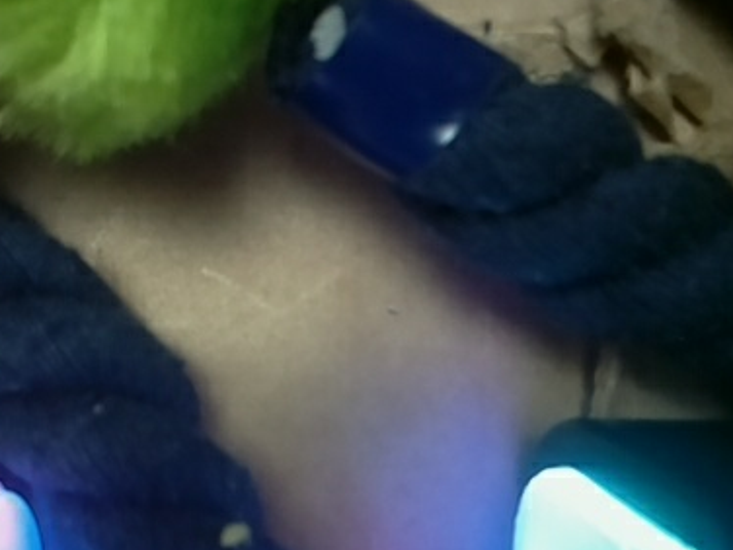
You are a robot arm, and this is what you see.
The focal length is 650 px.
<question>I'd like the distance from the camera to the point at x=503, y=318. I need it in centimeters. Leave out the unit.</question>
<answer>6.8</answer>
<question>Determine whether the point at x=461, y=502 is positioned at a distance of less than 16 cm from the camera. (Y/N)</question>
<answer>Y</answer>
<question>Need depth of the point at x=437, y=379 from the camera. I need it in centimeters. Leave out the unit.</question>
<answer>6.6</answer>
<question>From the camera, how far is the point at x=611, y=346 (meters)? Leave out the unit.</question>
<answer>0.068</answer>
